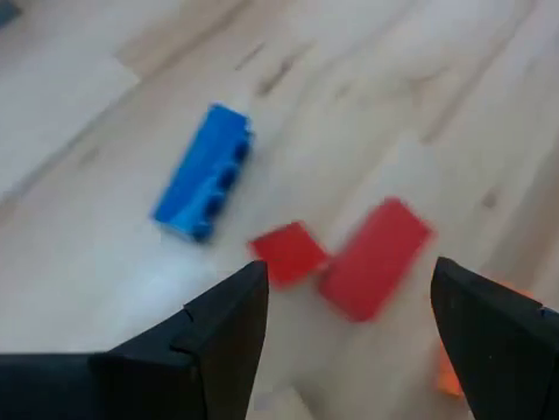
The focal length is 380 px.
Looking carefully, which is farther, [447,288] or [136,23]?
[136,23]

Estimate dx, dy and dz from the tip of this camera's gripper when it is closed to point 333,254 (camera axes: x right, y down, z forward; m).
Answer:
(0.011, 0.005, 0.105)

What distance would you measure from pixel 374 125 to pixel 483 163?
81 millimetres

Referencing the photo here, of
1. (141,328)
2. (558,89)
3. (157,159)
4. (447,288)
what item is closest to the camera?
(447,288)

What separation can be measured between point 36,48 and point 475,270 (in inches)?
11.15

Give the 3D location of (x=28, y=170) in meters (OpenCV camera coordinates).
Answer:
(-0.126, -0.020, 0.201)

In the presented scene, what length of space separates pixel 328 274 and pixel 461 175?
0.399 ft

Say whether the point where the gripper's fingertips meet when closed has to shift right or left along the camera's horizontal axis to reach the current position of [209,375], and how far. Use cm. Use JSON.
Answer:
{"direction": "left", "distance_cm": 3.2}

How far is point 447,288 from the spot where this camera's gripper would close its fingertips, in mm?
28

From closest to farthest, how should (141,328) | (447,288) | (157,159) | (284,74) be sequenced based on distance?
(447,288) < (141,328) < (157,159) < (284,74)

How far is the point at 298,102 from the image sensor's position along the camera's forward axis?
234 millimetres

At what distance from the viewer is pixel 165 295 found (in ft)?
0.644

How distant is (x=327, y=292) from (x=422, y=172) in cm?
10.6

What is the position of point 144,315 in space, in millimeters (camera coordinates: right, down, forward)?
(-66, 52, 193)

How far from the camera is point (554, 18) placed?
11.31 inches

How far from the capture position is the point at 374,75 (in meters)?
0.247

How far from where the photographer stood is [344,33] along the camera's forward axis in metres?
0.251

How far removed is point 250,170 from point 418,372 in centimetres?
14.9

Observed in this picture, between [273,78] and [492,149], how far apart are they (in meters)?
0.156

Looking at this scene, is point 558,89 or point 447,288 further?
point 558,89

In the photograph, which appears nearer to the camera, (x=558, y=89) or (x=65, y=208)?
(x=65, y=208)

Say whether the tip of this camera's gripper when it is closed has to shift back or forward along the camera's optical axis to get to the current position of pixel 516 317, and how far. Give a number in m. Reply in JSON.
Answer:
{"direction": "back", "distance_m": 0.043}

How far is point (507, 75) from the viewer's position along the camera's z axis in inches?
10.45

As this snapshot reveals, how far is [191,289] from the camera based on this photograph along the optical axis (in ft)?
0.652

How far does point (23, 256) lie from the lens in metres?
0.191

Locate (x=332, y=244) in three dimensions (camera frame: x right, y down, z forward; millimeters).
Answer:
(31, 20, 215)

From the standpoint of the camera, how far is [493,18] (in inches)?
10.87
